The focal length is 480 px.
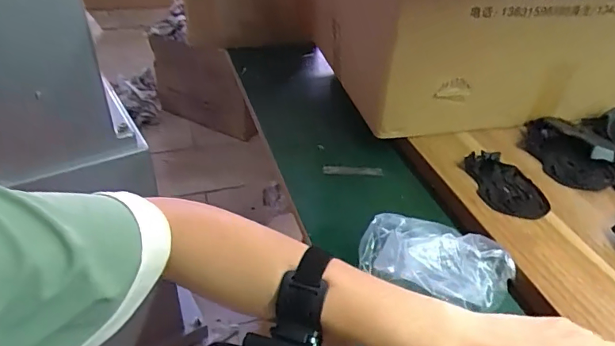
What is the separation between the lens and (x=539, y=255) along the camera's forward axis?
0.490 metres

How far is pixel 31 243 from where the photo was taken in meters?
0.287

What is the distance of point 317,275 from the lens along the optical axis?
360 millimetres

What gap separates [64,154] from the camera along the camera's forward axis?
81.2cm

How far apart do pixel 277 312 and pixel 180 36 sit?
55.35 inches

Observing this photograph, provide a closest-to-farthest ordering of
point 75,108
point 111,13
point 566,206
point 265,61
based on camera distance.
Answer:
point 566,206 → point 75,108 → point 265,61 → point 111,13

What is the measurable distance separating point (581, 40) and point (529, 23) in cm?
9.2

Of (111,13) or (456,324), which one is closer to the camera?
(456,324)

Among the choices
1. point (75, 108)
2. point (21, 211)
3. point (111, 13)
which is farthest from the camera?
point (111, 13)

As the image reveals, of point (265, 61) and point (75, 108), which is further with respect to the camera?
point (265, 61)

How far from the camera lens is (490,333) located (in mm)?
331

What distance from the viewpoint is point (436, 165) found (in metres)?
0.608

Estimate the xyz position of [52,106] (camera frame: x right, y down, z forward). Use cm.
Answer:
(-40.5, -10.5, 76.1)

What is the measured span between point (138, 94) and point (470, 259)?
1.649 metres

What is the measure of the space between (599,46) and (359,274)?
525 millimetres

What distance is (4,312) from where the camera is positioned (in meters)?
0.284

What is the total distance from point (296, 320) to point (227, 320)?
38.53 inches

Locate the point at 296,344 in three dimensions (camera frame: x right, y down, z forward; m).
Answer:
(-0.009, 0.129, 0.361)

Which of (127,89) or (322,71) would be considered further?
(127,89)

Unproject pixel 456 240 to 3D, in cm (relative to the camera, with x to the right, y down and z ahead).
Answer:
(13.9, 6.3, 44.5)

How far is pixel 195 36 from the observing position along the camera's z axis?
103.5 cm

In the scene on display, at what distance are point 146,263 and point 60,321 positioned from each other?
66 mm

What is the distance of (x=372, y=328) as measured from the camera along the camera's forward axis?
1.120 ft
